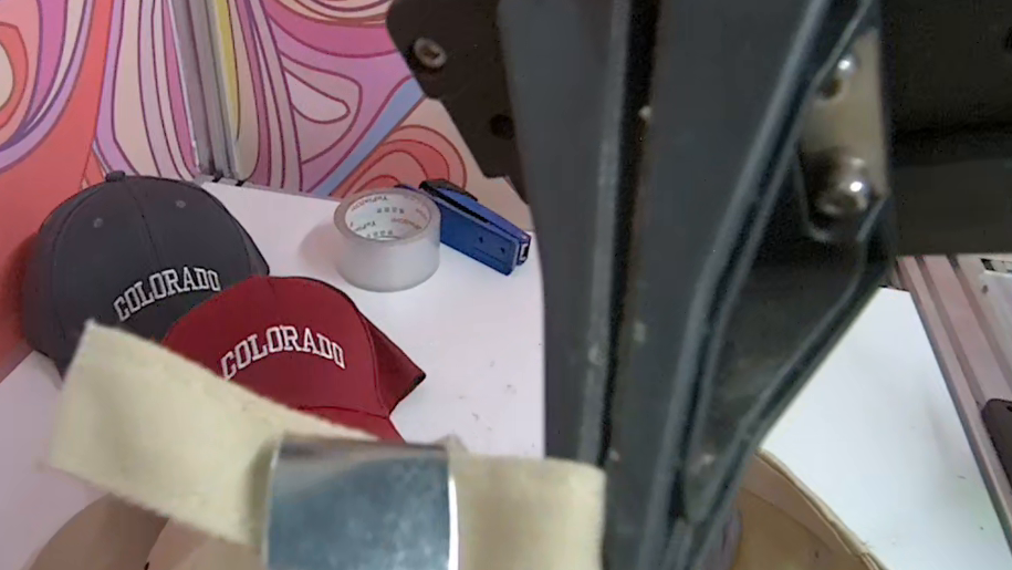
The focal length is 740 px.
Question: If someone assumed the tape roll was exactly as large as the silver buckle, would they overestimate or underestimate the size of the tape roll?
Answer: underestimate

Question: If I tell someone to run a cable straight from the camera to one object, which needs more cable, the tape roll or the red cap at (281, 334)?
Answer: the tape roll

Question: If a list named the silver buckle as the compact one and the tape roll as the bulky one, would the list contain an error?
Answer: no

